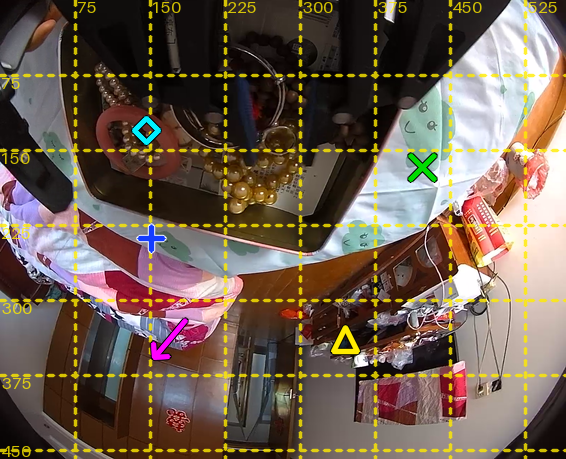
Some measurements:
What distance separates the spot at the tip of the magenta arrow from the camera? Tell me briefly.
194.2 centimetres or so.

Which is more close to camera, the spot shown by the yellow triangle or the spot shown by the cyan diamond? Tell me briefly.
Pretty sure it's the spot shown by the cyan diamond.

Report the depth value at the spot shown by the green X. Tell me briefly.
Its depth is about 13.5 centimetres.

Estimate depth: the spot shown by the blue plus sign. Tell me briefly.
23.0 centimetres from the camera.

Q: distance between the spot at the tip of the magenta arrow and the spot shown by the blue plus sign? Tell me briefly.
283.6 centimetres or so.

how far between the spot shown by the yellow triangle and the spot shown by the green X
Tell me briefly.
Roughly 157.4 centimetres in a straight line.

